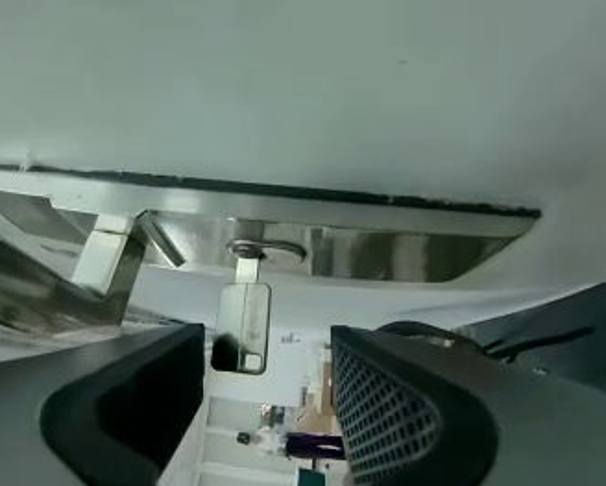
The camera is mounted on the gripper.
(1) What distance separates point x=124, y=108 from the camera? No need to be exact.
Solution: Point x=124, y=108 has a depth from the camera of 66 mm.
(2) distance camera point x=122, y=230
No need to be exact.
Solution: From the lens, point x=122, y=230 is about 109 mm away.
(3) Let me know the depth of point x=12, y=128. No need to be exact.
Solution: From the viewpoint of this photo, point x=12, y=128 is 72 mm away.
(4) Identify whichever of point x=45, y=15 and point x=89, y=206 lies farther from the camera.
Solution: Between point x=45, y=15 and point x=89, y=206, the object deeper in the scene is point x=89, y=206.
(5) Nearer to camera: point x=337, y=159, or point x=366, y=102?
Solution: Checking point x=337, y=159 against point x=366, y=102, the one with less depth is point x=366, y=102.
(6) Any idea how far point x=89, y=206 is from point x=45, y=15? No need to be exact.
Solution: Measured point to point, point x=89, y=206 and point x=45, y=15 are 90 mm apart.
